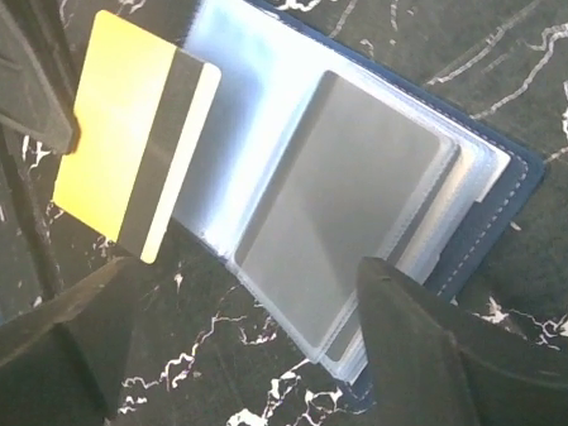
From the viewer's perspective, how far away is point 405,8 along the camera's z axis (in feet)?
0.615

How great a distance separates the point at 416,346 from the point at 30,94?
17.6 cm

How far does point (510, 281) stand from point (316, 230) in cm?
6.4

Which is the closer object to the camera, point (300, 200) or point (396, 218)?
point (396, 218)

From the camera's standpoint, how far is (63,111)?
0.667 feet

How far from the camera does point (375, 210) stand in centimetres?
18.2

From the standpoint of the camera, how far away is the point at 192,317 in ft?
0.845

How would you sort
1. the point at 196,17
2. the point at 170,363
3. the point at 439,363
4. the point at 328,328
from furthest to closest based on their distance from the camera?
the point at 170,363
the point at 196,17
the point at 328,328
the point at 439,363

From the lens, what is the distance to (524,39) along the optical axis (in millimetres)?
165

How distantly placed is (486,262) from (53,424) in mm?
135

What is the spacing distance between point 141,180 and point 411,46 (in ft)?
0.351

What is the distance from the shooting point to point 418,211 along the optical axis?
0.172 m

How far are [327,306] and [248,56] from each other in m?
0.101

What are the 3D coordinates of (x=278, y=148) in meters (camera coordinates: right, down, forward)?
(-0.002, -0.025, 0.210)

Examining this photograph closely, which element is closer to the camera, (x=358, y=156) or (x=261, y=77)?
(x=358, y=156)

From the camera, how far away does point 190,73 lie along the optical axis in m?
0.182

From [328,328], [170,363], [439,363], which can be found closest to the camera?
[439,363]

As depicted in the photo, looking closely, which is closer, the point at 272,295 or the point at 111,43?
the point at 111,43

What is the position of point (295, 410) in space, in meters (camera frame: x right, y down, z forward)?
(0.004, 0.079, 0.223)

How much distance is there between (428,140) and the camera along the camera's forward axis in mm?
170

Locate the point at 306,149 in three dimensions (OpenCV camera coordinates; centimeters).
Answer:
(0.8, -2.3, 19.9)

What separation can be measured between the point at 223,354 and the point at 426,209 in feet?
0.398

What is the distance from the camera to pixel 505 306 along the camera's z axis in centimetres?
17.2
